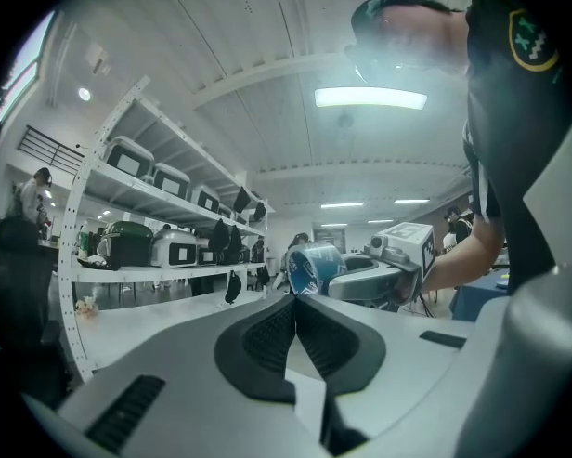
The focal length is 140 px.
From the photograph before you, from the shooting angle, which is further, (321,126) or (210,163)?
(321,126)

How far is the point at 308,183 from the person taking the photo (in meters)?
3.358

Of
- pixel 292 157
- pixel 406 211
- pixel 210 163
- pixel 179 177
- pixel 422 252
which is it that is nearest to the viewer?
pixel 422 252

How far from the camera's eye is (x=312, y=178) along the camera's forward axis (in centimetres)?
312.8

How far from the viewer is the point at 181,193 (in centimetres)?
81.8

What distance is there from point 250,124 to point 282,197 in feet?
8.438

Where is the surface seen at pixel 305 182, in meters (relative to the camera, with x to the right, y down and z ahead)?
(0.484, -1.141, 3.305)

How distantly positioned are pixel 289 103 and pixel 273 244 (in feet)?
15.211

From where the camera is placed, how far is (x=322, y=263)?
15.4 centimetres

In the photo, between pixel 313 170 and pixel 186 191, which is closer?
pixel 186 191

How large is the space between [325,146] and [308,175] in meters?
0.735

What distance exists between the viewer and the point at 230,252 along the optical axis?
48.21 inches

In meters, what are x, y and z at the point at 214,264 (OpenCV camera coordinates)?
(-0.682, 0.338, 1.249)

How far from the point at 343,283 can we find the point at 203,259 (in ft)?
4.122

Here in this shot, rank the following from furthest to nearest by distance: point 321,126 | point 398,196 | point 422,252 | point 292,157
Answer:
point 398,196
point 292,157
point 321,126
point 422,252

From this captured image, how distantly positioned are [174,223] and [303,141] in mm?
2125

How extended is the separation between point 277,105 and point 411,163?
9.542 ft

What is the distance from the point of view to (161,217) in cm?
106.3

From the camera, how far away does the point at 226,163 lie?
7.302 ft

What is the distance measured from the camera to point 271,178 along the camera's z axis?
2.927 m

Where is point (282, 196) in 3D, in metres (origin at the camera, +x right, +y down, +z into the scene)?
(-0.100, -0.976, 4.124)

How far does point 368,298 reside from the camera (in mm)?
139

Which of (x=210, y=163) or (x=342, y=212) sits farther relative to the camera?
(x=342, y=212)
